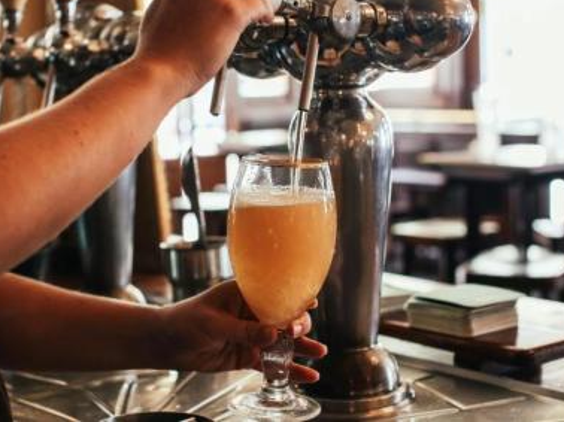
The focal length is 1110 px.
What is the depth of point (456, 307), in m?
1.438
